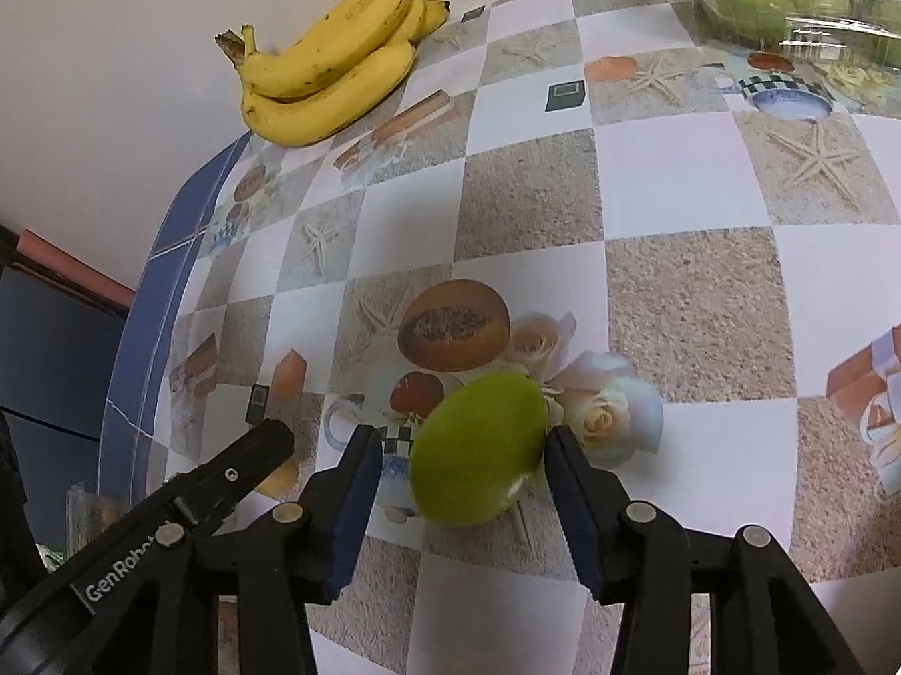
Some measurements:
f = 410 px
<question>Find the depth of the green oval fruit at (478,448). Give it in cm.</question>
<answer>10.5</answer>
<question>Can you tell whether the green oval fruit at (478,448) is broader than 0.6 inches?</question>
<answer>Yes</answer>
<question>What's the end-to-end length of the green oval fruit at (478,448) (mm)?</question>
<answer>50</answer>
